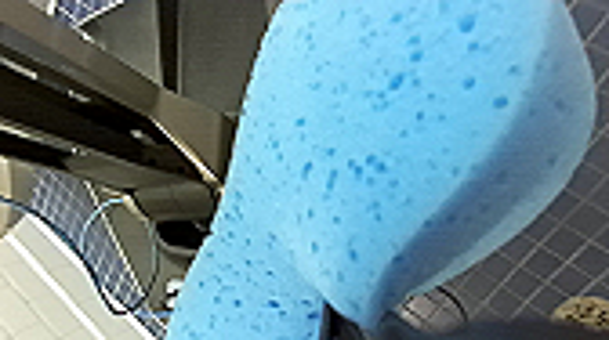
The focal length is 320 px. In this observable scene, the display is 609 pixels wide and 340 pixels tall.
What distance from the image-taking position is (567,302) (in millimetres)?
554

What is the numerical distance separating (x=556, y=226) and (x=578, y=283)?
0.108 meters

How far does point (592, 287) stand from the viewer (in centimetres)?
54.0

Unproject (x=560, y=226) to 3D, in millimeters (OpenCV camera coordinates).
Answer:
(457, 92, 543)

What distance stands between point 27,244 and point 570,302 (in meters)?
1.308

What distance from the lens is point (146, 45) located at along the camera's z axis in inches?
19.42

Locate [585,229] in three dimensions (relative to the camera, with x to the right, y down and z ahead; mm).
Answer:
(488, 96, 529)

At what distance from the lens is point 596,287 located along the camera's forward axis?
0.538 metres

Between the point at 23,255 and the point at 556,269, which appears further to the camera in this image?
the point at 23,255

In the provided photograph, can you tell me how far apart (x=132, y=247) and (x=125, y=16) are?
380 millimetres

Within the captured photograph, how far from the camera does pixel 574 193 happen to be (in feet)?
1.735

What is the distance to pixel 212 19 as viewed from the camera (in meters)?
0.491

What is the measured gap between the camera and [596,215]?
1.708 ft

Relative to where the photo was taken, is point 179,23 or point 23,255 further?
point 23,255

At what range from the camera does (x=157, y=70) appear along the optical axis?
48.3cm

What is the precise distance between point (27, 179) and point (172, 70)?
0.315m

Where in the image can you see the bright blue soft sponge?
[400,153]
